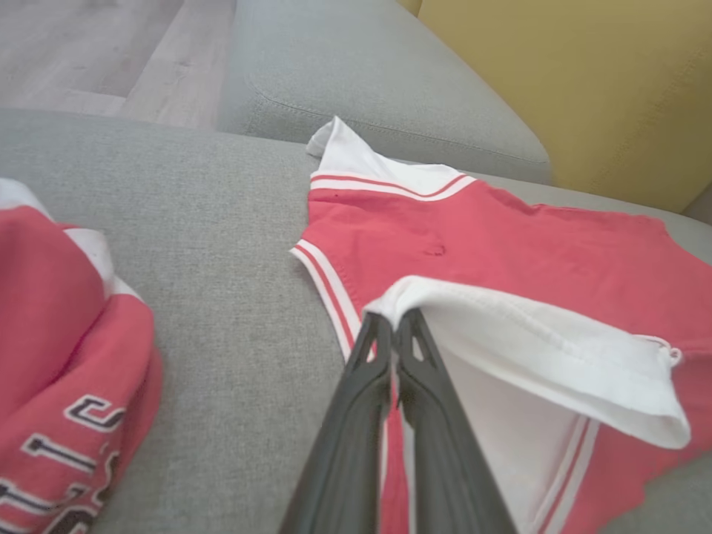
1. In this picture, how far from the camera is the spot at [546, 216]? Answer in m. Number only.
0.327
2. In this picture, how far from the camera is the spot at [113, 70]? Answer in m. Number only.
1.121
3. In this picture, how far from the camera is the garment at [512, 253]? Answer in m. Number only.
0.266
4. In this picture, how far from the camera is the yellow cushion at [623, 81]? Answer in m. Number only.
0.559
